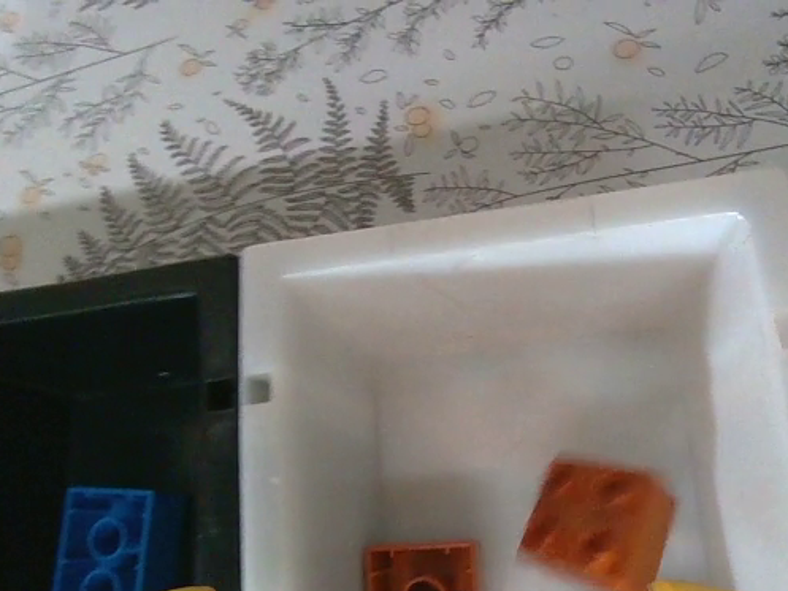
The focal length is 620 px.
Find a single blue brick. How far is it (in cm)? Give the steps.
Pixel: (102, 555)
Edge pixels: (58, 554), (181, 562)
Size in pixels = √((181 - 58)² + (562 - 554)²) = 123 px
Actual size ≈ 3.8 cm
Depth = focal length · actual size / size in pixels = 620 · 3.8 / 123 = 19.2 cm
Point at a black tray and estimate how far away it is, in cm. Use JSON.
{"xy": [73, 293], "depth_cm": 15.5}
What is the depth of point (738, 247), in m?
0.130
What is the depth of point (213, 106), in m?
0.255
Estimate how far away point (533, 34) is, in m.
0.231
